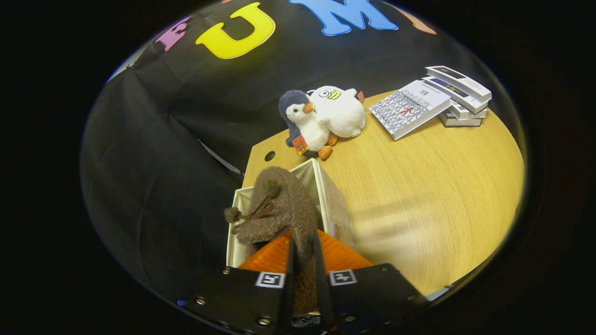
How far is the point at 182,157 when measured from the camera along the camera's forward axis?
61.1 centimetres

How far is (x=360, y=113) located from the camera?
39.1 cm

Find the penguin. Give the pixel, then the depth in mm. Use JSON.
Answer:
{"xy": [302, 123], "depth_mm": 399}

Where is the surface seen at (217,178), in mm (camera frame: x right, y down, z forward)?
(-493, 36, 791)

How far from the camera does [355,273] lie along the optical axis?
65 mm

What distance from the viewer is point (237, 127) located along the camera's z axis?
0.701 meters

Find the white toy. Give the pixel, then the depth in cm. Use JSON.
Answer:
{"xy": [340, 111], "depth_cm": 38.0}

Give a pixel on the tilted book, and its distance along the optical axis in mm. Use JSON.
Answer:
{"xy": [409, 109], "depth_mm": 321}

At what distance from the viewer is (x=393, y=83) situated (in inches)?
16.91

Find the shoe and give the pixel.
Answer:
(284, 209)

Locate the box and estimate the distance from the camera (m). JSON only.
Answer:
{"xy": [326, 186], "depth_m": 0.227}

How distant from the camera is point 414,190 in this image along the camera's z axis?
0.919 ft

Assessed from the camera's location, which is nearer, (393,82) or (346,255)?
(346,255)

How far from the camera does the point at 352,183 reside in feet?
1.240

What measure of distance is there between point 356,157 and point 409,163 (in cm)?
15.0

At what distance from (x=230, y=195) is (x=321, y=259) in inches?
34.66

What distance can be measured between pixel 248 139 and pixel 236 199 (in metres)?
0.574

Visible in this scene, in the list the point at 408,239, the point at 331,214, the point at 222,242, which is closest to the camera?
the point at 331,214

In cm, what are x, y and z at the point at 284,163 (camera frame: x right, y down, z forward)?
(-6.5, -4.1, 55.1)

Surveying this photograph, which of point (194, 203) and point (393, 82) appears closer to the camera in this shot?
point (393, 82)

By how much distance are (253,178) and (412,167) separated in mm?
558

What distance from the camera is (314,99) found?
1.295ft
